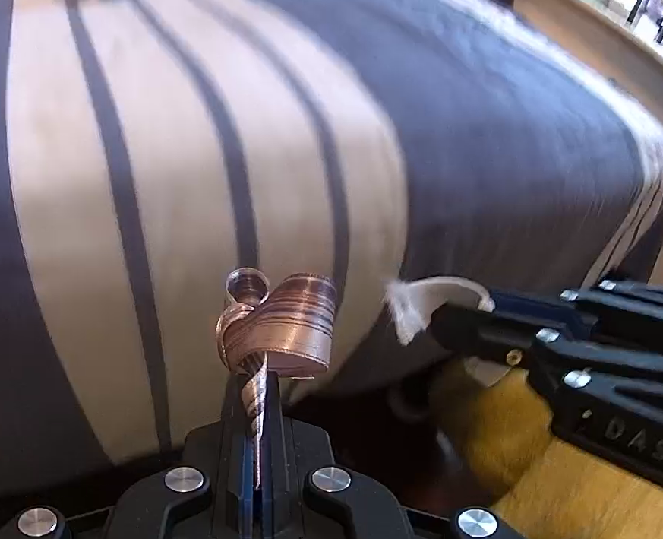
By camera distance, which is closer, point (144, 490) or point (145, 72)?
point (144, 490)

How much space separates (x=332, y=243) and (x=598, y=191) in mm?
324

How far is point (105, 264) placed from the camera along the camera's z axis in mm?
187

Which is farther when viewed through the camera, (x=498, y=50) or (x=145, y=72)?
(x=498, y=50)

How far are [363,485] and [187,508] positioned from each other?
0.101 feet

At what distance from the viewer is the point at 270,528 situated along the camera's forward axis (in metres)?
0.07

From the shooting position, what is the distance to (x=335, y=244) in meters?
0.25

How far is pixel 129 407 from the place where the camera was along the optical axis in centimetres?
26.6

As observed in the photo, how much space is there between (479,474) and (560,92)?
1.465 feet

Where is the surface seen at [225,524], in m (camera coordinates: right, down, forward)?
(-0.016, 0.043, 0.069)

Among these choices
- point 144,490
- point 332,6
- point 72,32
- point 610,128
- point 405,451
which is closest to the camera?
point 144,490

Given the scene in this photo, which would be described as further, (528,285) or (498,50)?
(498,50)

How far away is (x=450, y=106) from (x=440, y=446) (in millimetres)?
559

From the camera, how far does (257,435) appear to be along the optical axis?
0.09 metres

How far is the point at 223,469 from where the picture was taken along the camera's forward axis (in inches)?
3.20

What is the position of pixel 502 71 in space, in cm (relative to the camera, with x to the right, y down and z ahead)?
(17.4, -19.2, 41.3)

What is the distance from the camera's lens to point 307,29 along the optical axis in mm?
316

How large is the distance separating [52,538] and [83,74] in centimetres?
22.7

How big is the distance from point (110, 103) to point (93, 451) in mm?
246

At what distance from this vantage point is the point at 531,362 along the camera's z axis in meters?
0.13

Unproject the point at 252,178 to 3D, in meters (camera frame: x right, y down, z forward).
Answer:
(-0.037, -0.043, 0.216)

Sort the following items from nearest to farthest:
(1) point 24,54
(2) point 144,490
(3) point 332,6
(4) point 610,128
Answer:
(2) point 144,490 → (1) point 24,54 → (3) point 332,6 → (4) point 610,128

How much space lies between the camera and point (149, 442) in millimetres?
328
